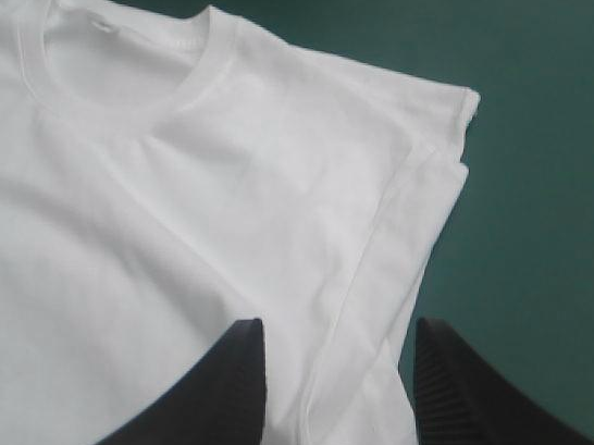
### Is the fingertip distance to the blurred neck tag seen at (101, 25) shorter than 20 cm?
nope

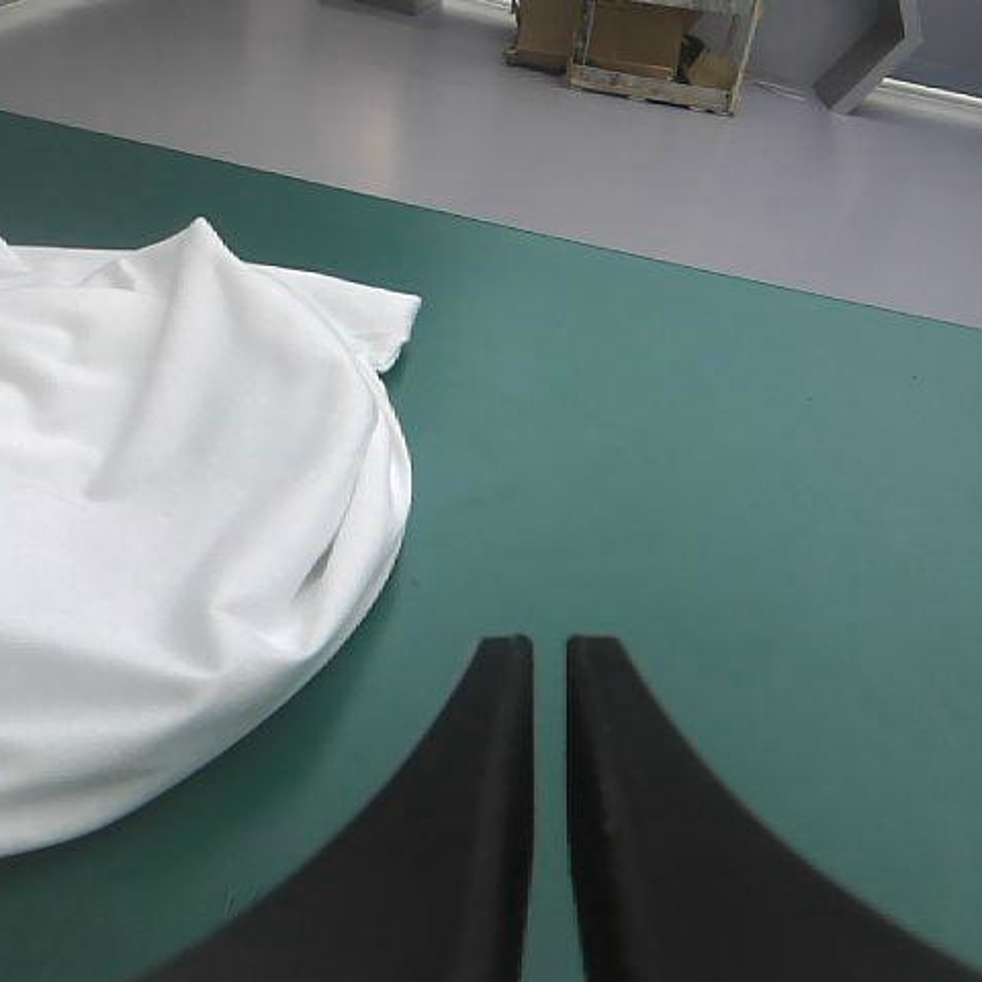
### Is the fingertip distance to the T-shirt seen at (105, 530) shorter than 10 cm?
nope

